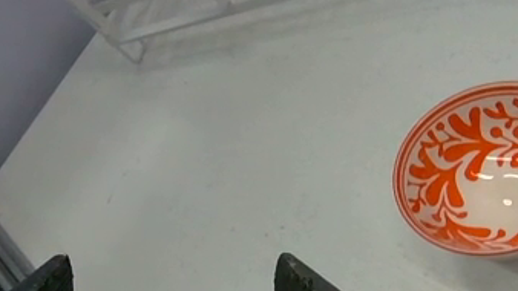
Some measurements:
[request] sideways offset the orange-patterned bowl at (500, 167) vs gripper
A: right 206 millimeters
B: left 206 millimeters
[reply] A
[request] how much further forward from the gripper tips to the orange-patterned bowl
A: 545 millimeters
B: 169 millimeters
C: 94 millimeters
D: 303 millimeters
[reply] B
